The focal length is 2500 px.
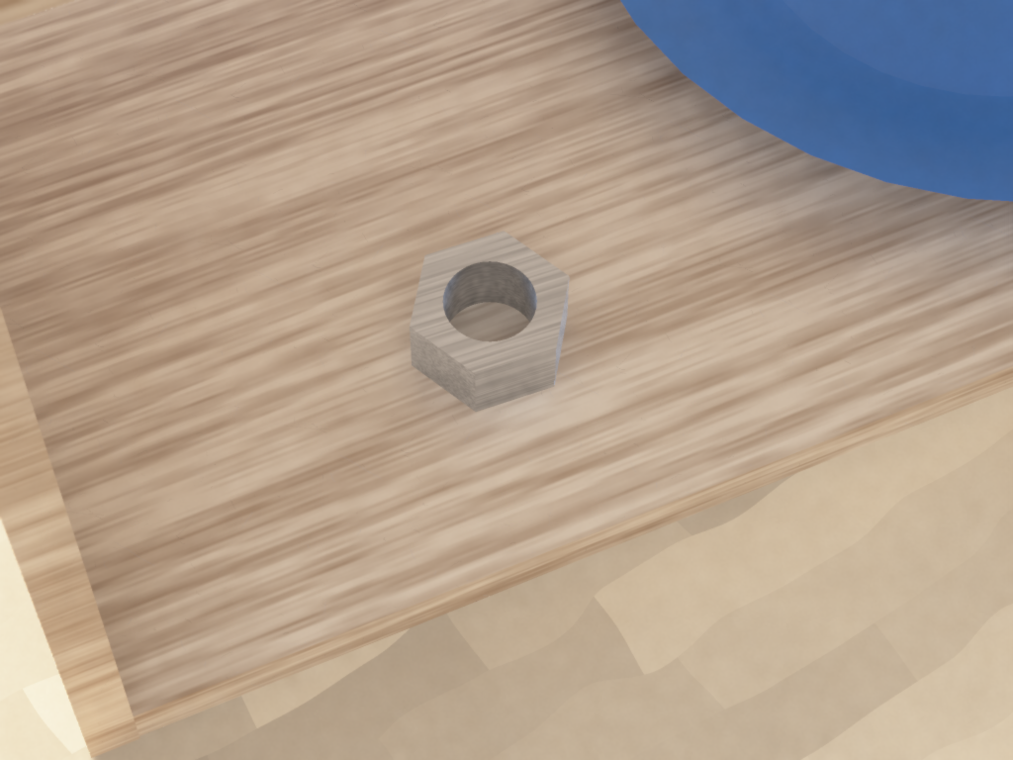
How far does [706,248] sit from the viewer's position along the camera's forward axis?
56.9 cm

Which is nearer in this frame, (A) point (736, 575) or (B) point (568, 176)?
(A) point (736, 575)

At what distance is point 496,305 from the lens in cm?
56.1

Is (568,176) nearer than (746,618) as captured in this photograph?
No

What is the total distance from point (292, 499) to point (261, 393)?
0.089 feet

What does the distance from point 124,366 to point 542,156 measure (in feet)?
0.358

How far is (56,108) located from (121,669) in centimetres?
14.5

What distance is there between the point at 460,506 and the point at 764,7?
0.487 feet

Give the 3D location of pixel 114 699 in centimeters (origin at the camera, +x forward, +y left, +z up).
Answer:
(50.0, 7.9, -6.4)

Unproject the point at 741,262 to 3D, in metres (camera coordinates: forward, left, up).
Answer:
(0.568, -0.053, 0.027)

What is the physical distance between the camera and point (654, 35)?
0.569 metres

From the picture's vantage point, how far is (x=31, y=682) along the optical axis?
52.7 cm

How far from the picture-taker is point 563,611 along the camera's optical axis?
1.759 ft

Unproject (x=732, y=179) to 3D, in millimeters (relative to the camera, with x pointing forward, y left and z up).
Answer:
(579, -52, 46)

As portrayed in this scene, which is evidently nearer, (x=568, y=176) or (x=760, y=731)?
(x=760, y=731)

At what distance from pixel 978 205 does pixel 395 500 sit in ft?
0.503

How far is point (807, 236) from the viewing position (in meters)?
0.571

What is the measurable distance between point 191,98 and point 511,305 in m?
0.095

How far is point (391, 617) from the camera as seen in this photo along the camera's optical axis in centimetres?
52.5

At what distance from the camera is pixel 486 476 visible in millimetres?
540

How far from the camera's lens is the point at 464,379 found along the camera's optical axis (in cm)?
53.9
